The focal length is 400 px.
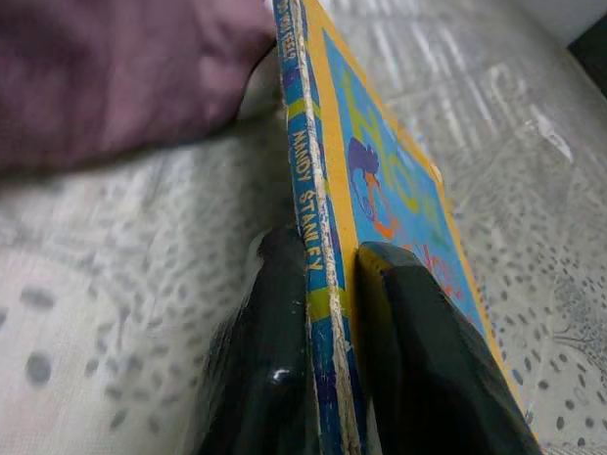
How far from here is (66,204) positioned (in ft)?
0.393

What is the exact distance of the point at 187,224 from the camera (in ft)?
0.459

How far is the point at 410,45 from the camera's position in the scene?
14.26 inches

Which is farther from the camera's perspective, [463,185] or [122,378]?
[463,185]

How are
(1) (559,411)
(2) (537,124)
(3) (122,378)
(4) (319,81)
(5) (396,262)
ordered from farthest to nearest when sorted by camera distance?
1. (2) (537,124)
2. (1) (559,411)
3. (4) (319,81)
4. (3) (122,378)
5. (5) (396,262)

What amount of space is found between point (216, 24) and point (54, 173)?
7.9cm

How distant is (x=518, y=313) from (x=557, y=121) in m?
0.382

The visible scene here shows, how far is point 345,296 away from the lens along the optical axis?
8.2 cm

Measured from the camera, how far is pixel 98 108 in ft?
0.370

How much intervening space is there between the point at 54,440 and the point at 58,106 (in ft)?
0.267

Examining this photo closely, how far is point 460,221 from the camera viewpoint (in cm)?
24.4

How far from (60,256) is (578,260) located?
0.335 metres

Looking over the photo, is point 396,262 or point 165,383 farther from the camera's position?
point 165,383

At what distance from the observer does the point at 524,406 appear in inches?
7.22

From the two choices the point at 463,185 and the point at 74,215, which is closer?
the point at 74,215

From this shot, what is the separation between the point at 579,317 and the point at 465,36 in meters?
0.370

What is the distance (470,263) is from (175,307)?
16.9 centimetres

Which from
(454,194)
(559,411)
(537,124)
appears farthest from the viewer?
(537,124)

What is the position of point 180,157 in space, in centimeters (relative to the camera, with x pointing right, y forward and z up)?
(-4.7, 15.2, 2.7)

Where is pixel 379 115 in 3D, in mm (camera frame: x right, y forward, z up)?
(39, 203, 57)

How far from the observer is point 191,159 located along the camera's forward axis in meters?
0.155

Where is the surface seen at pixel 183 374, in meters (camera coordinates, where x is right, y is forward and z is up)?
(-0.035, 0.114, -0.042)

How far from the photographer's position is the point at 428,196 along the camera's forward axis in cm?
22.3
